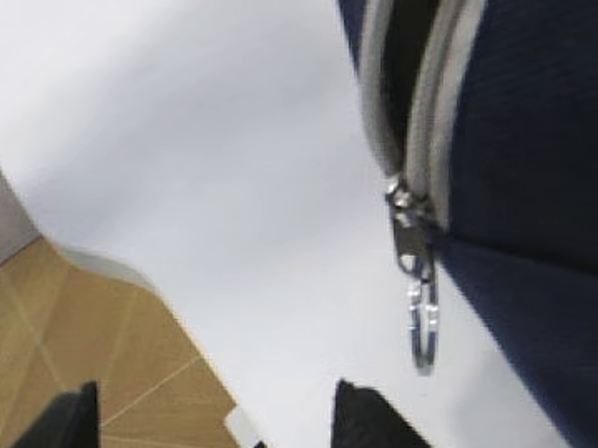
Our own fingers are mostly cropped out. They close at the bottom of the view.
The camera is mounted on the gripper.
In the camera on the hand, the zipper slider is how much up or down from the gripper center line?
up: 1.7 centimetres
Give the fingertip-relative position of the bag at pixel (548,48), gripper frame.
right: 4.6 centimetres, up: 5.5 centimetres, forward: 1.2 centimetres
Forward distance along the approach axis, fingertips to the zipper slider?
5.1 centimetres
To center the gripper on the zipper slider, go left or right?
right
